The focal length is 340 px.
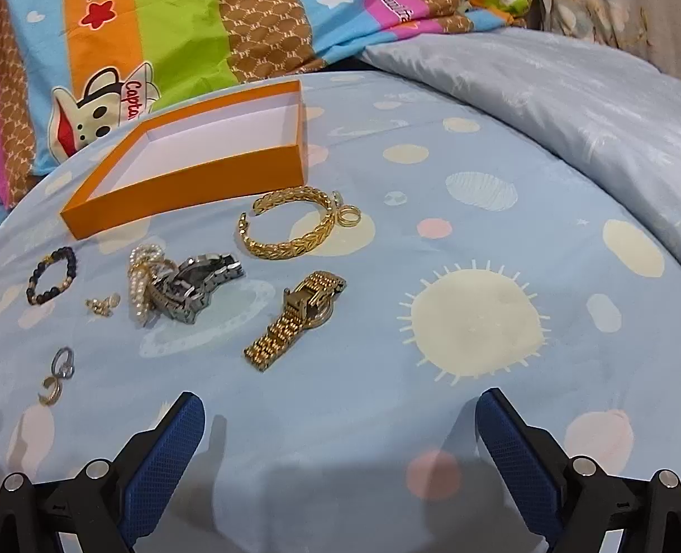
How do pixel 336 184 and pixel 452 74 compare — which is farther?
pixel 452 74

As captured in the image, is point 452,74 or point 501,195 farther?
point 452,74

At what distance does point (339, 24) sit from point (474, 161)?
0.449m

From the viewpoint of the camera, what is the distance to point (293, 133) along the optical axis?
1.017 ft

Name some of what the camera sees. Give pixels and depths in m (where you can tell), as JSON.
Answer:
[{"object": "small gold earring", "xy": [101, 305], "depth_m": 0.179}, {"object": "black bead bracelet", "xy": [35, 289]}, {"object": "silver watch", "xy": [197, 282], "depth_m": 0.170}, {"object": "empty orange box", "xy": [194, 180], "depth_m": 0.222}, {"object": "pearl strand", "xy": [141, 282]}, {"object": "gold bangle", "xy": [283, 249]}]

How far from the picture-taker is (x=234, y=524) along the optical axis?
97 mm

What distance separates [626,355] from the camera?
4.81 inches

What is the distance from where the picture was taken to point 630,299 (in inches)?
5.64

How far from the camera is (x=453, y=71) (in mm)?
343

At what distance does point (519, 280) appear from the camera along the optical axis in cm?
16.0

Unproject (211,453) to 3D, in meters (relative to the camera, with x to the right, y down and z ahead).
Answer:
(-0.051, 0.069, 0.117)

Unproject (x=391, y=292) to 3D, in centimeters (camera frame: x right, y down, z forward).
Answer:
(2.4, 0.8, 16.3)

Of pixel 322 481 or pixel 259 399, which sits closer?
pixel 322 481

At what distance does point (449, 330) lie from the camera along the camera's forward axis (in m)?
0.146

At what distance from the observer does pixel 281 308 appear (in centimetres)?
16.4

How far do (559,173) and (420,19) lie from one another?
1.720 feet

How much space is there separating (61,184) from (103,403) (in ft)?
1.297

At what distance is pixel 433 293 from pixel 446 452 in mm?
75
